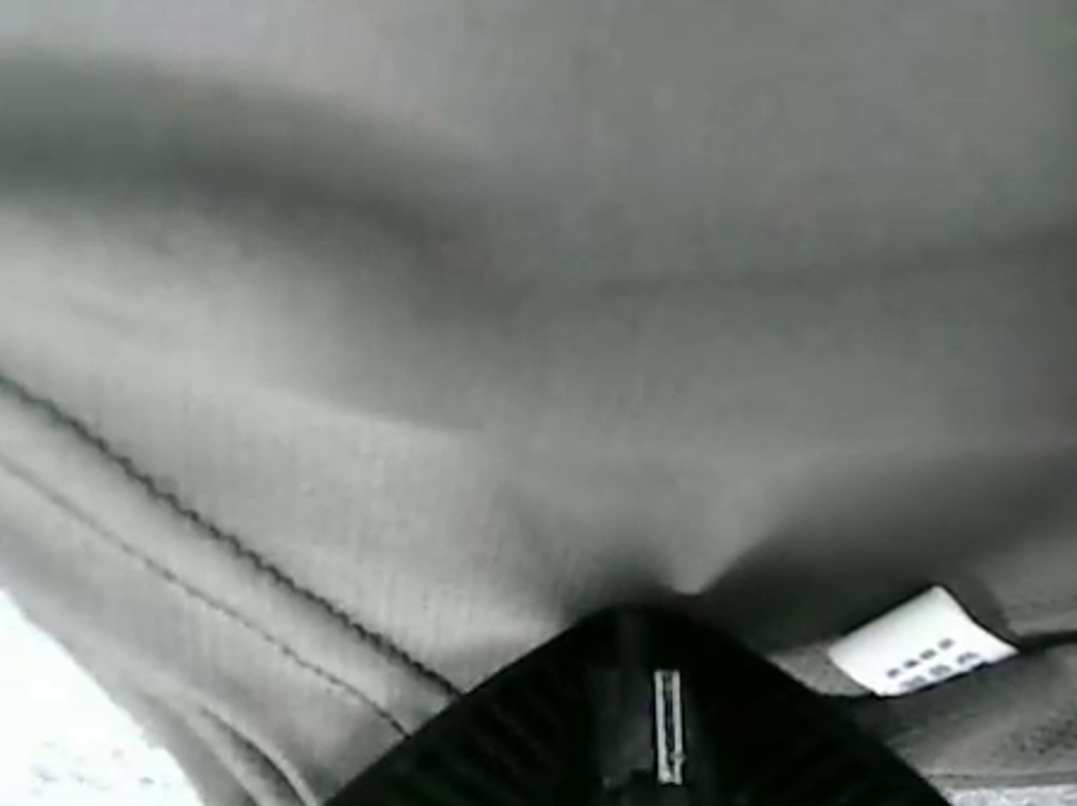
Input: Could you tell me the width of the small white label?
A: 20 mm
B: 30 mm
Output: A
